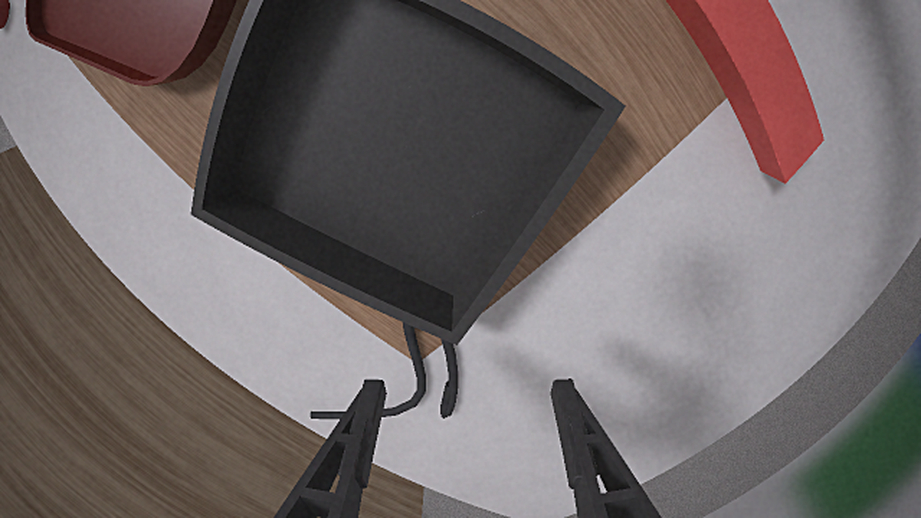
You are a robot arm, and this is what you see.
sideways + vertical offset from gripper axis to the block
Report lengths in centimetres. Tell me briefly. It needs 13.0 cm right and 12.3 cm up.
Is the tool tip left of the tray near (395,150)? no
How far must the fingertips go to be at pixel (582,186) in centimetres? Tell me briefly. My estimate: 10.4 cm.
what correction lines the end effector up with pixel (397,438)? horizontal and vertical
Report lengths in centimetres. Tell me briefly. Just 5.4 cm left and 14.6 cm down.
pixel (451,179) relative to the jaws, all three axes please
Report lengths in centimetres. Tell me briefly. I'd say 0.8 cm left, 5.9 cm up and 6.6 cm forward.
Is the tray near (395,150) higher or lower than the gripper's aim point in the wrist camera, and by what distance in centimetres? Tell me briefly. Just 7.3 cm up.
how far do I still have to push forward to be even with the tray near (395,150)
Report lengths in centimetres. Tell me briefly. I'd say 6.6 cm.
